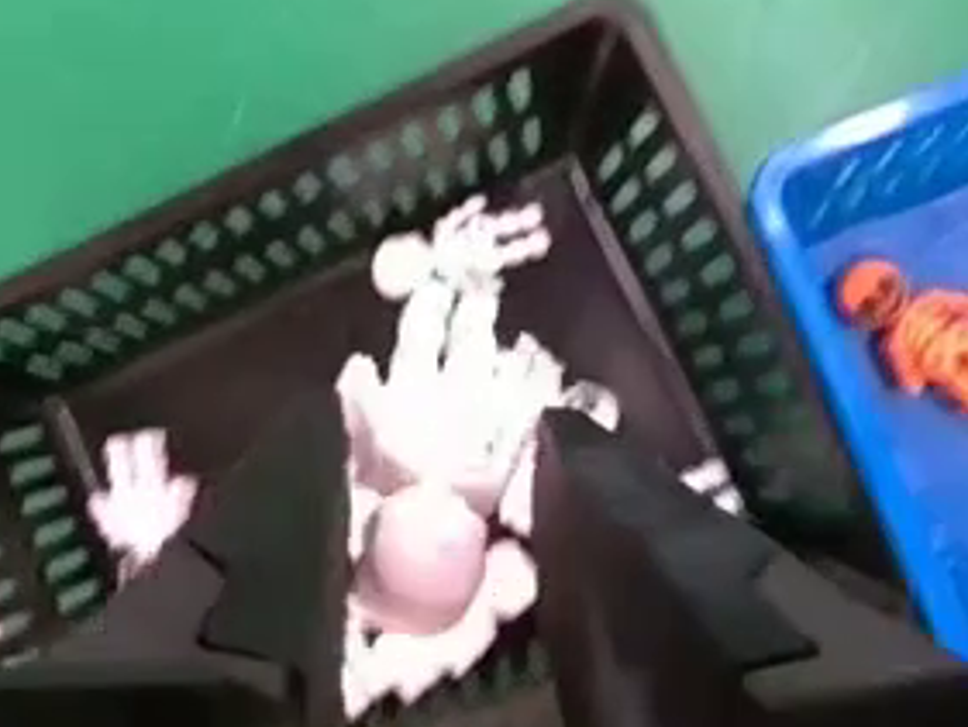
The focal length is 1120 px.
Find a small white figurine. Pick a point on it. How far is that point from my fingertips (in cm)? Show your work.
Where the fingertips would meet: at (441, 457), depth ≈ 10.9 cm
Small white figurine: at (139, 508), depth ≈ 22.9 cm
Forward = object depth − fingertip depth = 22.9 − 10.9 = 12.0 cm
Right of the fingertips ≈ -5.0 cm
Down from the fingertips ≈ 3.1 cm
Total distance = √(forward² + right² + down²) = √(12.0² + (-5.0)² + 3.1²) = 13.4 cm
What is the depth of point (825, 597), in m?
0.067
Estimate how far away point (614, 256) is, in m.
0.220
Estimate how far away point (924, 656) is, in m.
0.063
